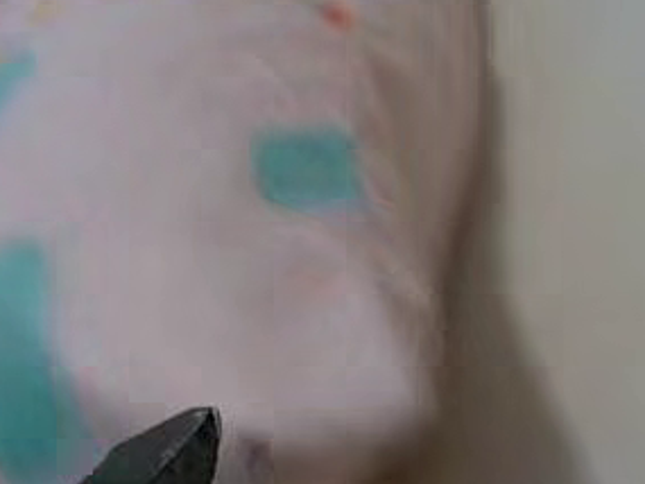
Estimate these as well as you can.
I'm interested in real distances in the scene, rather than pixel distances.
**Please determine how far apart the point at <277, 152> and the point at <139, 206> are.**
3.2 cm

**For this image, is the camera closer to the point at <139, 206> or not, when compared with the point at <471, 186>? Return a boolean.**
True

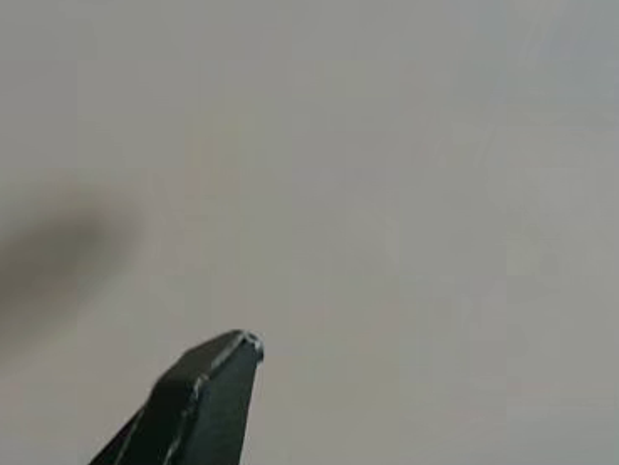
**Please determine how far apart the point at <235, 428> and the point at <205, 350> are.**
1.3 cm

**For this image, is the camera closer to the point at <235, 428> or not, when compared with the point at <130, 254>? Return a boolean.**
True

